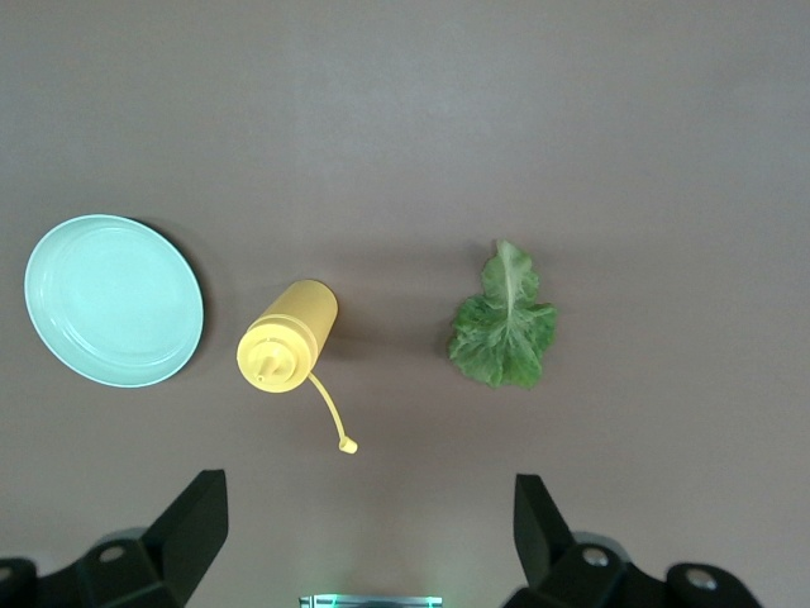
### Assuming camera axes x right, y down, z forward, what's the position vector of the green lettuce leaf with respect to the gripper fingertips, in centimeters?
(11.8, -3.3, 38.1)

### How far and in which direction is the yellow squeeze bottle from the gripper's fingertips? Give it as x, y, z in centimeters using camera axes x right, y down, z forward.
(-9.2, -2.5, 23.0)

